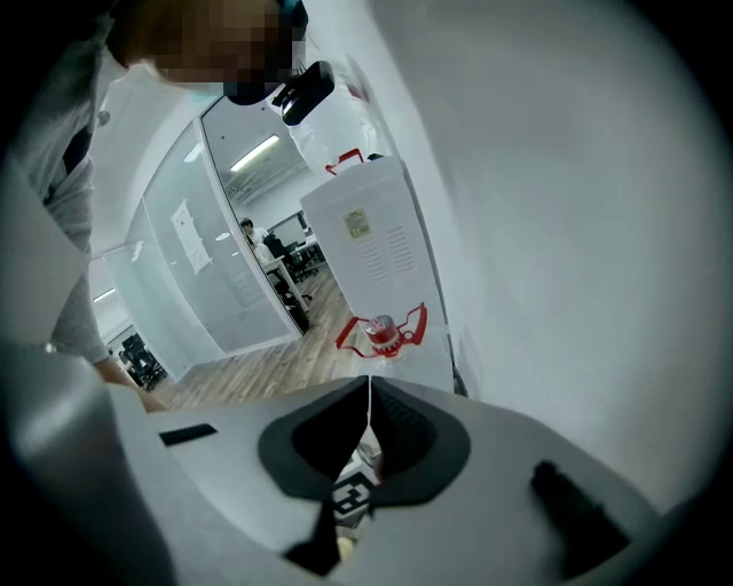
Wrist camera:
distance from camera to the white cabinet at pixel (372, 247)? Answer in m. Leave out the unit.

0.451

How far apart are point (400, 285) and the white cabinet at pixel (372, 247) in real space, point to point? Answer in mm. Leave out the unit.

135

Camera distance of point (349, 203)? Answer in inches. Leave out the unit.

15.9

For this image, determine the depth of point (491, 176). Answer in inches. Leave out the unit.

4.4

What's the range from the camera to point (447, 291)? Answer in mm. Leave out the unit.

432

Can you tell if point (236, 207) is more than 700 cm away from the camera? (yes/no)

No

